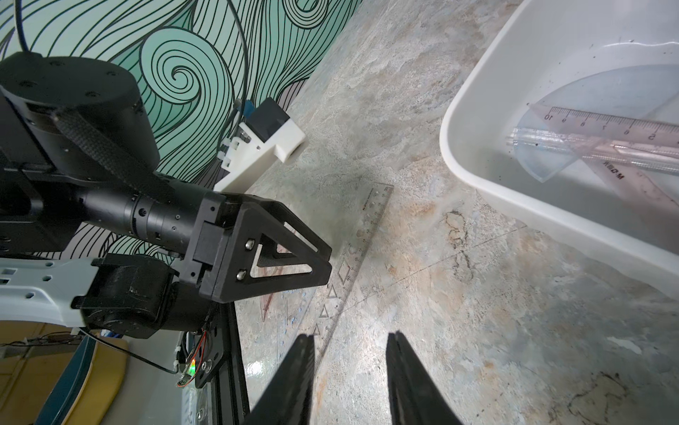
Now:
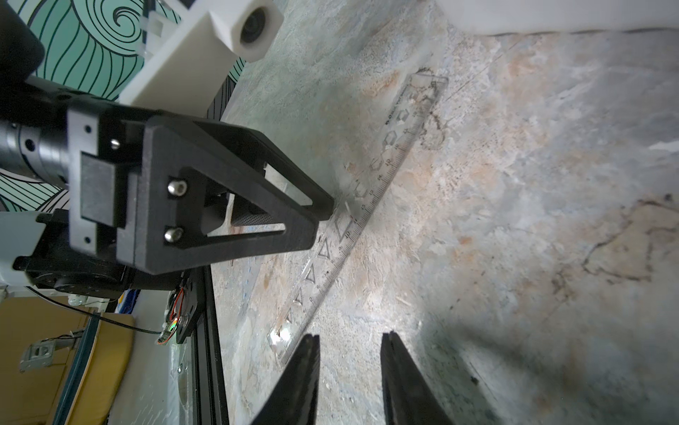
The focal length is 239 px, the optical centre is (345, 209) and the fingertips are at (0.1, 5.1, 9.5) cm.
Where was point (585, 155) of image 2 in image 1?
[570, 328]
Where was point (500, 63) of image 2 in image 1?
[515, 235]
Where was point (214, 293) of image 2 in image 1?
[240, 343]
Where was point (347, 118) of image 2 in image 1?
[388, 223]
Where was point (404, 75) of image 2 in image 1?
[440, 210]
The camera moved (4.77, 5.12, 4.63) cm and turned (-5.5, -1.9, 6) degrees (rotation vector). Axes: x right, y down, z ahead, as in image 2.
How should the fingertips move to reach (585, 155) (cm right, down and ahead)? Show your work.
In image 1: (570, 328)
Lens distortion: small, but non-square pixels can throw off triangulation
Estimated depth ~ 8.2 cm
Right of the camera = (x - centre x) * depth / focal length = (585 - 345) * 8.2 / 239 = 8.2 cm
Down from the camera = (y - centre y) * depth / focal length = (155 - 209) * 8.2 / 239 = -1.9 cm
From the fingertips = (right, down, depth) - fingertips = (8.2, -1.9, 8.2) - (0.1, 5.1, 9.5) = (8.1, -7.0, -1.3) cm
Would the fingertips close on that exact spot? no
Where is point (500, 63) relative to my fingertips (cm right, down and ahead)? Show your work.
In image 1: (515, 235)
Lens distortion: small, but non-square pixels can throw off triangulation
Estimated depth ~ 10.8 cm
Right of the camera ~ 7.0 cm
Down from the camera ~ -6.2 cm
From the fingertips = (right, down, depth) - fingertips = (7.0, -6.2, 10.8) - (0.1, 5.1, 9.5) = (6.9, -11.3, 1.3) cm
Would the fingertips close on that exact spot? no
